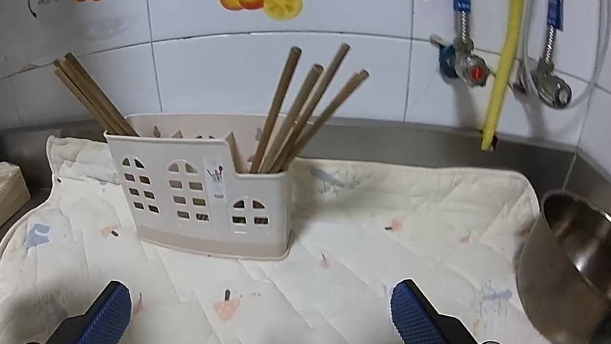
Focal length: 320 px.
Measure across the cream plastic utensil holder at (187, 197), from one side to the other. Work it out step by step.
True size ~ 15.2 cm
Edges: (196, 251), (199, 114)
Size in the image = sqrt((199 - 196)**2 + (251 - 114)**2) = 137 px
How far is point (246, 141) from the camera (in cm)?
34.0
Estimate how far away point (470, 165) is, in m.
0.363
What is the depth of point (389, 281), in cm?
30.9
